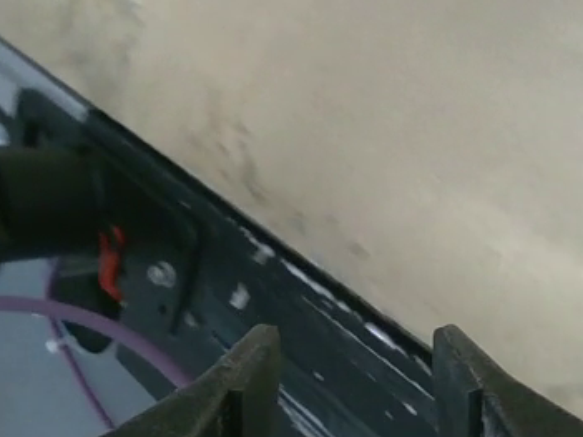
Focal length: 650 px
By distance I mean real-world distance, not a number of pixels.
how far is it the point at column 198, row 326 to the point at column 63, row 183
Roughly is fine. Measured point to point, the point at column 198, row 326 and the point at column 63, row 183 are 0.11 m apart.
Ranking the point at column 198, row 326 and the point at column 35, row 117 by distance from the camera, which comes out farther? Checking the point at column 198, row 326 against the point at column 35, row 117, the farther from the camera turns out to be the point at column 35, row 117.
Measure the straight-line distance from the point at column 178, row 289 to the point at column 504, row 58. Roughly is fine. The point at column 178, row 289 and the point at column 504, row 58 sit about 0.21 m from each other.
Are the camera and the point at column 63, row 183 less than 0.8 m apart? Yep.
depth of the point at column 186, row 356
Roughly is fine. The point at column 186, row 356 appears at a camera distance of 0.36 m.
